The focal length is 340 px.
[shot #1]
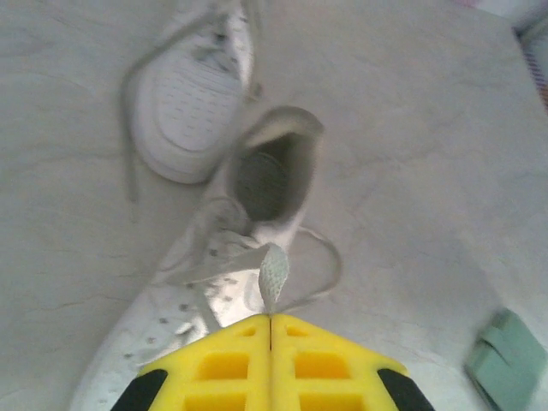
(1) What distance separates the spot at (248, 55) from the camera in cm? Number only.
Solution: 29.7
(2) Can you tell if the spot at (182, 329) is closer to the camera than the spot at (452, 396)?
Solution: yes
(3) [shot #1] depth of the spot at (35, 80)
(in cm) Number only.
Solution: 29.0
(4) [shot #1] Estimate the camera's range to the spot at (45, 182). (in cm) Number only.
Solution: 26.7
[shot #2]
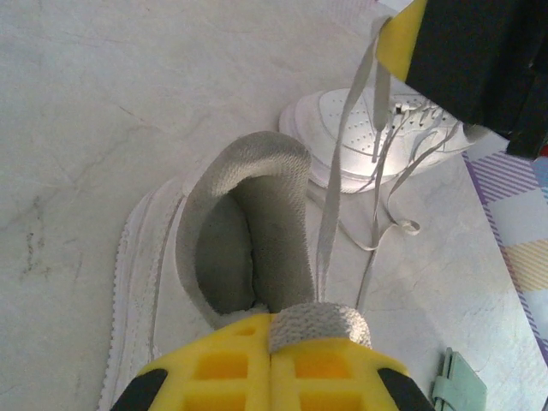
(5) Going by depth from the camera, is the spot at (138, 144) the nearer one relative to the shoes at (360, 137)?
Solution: yes
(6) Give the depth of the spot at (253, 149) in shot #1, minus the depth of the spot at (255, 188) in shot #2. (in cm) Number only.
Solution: 10.5
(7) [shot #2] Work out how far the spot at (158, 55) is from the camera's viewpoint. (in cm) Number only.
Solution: 26.7
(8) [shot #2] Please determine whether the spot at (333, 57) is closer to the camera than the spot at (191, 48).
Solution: no
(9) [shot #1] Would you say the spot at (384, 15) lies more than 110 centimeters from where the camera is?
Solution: no
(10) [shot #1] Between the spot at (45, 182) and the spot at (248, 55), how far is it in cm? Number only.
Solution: 20.0
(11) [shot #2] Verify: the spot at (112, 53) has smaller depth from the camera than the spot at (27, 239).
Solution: no
